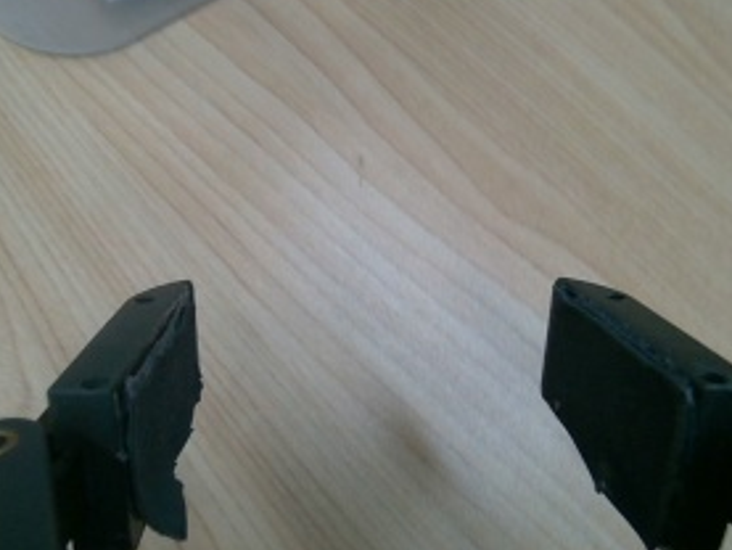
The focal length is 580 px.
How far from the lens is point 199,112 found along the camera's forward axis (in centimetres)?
15.5

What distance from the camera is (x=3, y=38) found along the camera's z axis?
15.3 cm

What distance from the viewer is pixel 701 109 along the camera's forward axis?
190 mm

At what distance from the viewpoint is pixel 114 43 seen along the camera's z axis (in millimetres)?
158

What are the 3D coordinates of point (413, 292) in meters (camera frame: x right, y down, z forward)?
(0.012, 0.004, 0.146)

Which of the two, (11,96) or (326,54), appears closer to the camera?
(11,96)

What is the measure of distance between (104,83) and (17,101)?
0.90 inches

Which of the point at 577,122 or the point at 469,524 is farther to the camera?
the point at 577,122

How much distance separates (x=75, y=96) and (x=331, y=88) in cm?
7.1

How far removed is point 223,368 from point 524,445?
0.073m

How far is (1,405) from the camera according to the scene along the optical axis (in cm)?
11.7

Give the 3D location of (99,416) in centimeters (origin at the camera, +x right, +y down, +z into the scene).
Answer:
(-3.0, 1.6, 6.3)

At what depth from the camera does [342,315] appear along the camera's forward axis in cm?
14.0

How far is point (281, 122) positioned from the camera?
6.24 inches

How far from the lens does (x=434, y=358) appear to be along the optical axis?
14.1cm

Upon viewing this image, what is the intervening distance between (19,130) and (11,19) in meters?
0.038

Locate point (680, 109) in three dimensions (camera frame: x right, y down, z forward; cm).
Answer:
(9.9, -5.2, 18.8)

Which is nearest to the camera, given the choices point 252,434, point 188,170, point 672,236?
point 252,434

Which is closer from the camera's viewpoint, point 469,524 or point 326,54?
point 469,524

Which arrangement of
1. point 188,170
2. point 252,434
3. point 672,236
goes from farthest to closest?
point 672,236 > point 188,170 > point 252,434

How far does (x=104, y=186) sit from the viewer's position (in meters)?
0.141

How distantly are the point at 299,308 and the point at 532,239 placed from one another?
0.218 ft

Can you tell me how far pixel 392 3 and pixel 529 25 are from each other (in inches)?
1.80
